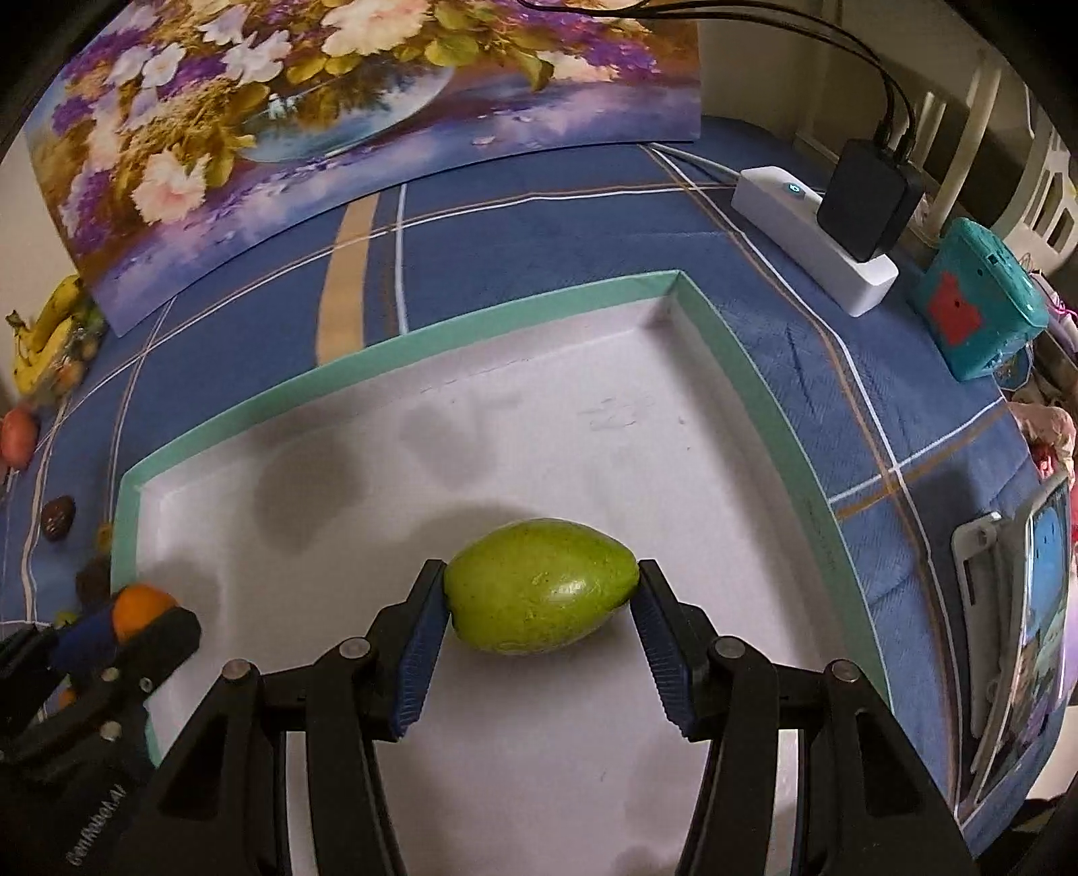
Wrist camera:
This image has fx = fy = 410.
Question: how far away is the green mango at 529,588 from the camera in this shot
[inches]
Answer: Approx. 3.8 inches.

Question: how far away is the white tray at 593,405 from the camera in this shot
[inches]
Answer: Approx. 6.3 inches.

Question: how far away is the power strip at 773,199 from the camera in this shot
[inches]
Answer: Approx. 7.2 inches.

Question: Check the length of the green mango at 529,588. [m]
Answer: Approx. 0.051 metres.

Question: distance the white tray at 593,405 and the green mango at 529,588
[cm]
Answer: Approx. 8.5 centimetres.

